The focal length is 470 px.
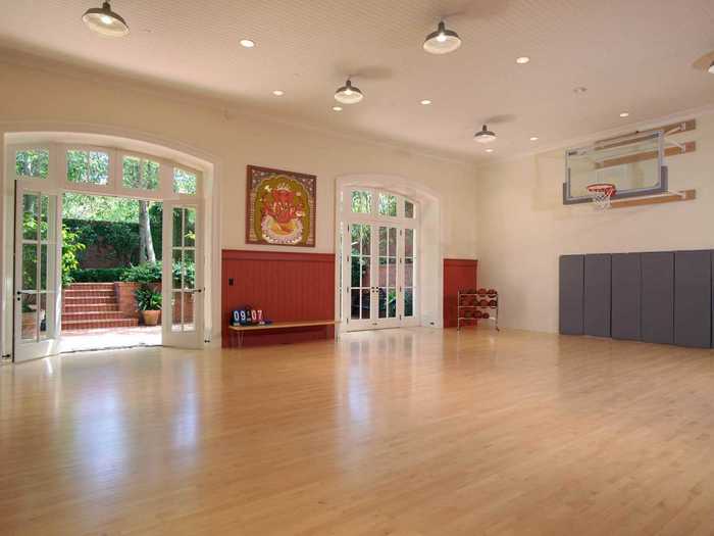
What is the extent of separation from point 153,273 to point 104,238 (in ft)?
9.97

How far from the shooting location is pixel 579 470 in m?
2.74

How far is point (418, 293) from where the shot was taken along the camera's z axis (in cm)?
1053

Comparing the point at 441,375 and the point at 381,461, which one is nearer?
the point at 381,461

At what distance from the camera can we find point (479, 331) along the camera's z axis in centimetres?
960

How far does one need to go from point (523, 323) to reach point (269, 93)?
267 inches

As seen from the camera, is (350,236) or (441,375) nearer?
(441,375)

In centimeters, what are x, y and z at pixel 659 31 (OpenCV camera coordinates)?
(320, -250, 496)

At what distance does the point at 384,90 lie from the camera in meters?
6.66

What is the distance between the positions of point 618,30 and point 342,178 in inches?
191

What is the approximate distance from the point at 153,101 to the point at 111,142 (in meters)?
0.82

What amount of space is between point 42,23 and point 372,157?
5.56 meters

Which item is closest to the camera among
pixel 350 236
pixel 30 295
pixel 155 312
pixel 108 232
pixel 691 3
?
pixel 691 3

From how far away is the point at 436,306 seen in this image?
10.2 m

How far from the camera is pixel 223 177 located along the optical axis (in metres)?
7.27

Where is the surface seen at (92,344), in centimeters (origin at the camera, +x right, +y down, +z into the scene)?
(-438, 126, 775)

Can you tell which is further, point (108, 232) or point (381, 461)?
point (108, 232)

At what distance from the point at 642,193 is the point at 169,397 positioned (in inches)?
303

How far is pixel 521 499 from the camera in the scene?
93.2 inches

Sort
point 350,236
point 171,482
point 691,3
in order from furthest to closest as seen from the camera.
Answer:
1. point 350,236
2. point 691,3
3. point 171,482

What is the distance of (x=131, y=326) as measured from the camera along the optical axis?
11.3 metres

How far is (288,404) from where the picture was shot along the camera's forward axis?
4.09 metres

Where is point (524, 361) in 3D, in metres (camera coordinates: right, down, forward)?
(2.20, 1.23, 6.14)
